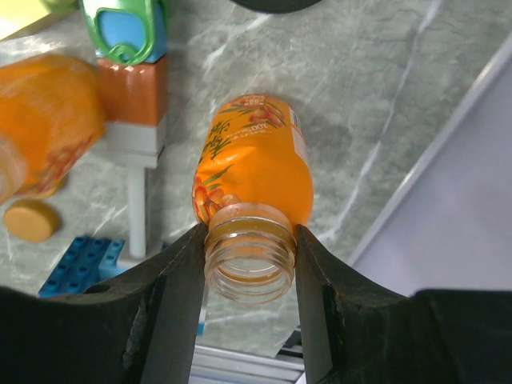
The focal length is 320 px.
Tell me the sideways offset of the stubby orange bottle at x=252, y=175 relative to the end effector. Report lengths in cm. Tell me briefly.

Something like 0.1 cm to the right.

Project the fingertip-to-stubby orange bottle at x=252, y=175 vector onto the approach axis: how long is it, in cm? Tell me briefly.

About 1.5 cm along the axis.

